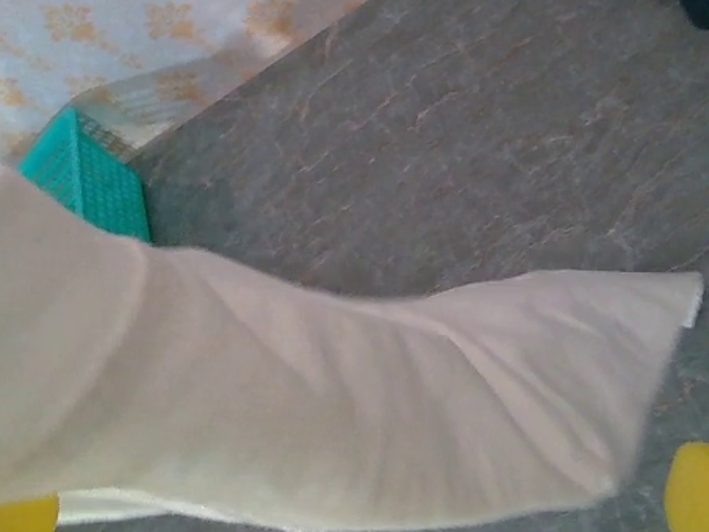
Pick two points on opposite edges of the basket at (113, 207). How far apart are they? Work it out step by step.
True size ≈ 15.4 cm
Edge pixels: (41, 136), (146, 215)
Apparent size = √((146 − 41)² + (215 − 136)²) = 131 px
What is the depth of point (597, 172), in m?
0.373
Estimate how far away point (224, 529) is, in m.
0.480
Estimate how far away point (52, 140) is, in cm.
68.0
